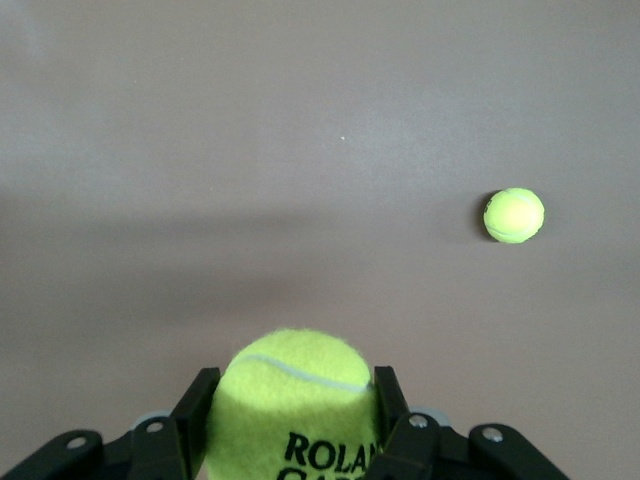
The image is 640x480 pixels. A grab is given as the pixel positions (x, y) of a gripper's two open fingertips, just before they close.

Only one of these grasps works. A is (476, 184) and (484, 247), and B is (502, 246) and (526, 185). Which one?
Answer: B

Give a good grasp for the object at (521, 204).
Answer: [[499, 248], [518, 180]]

